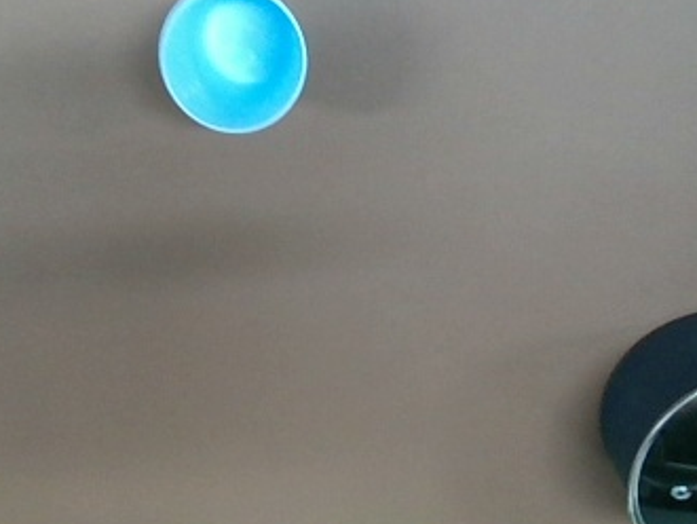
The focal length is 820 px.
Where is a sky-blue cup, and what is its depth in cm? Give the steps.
Location: (231, 43)
Endpoints: (159, 57), (307, 57)
Apparent span = 307 - 159 = 148 px
True span ≈ 8.2 cm
Depth = focal length · true span / apparent span = 820 · 8.2 / 148 = 45.4 cm
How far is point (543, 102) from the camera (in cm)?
50.8
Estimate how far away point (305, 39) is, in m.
0.496
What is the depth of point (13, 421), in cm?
61.8
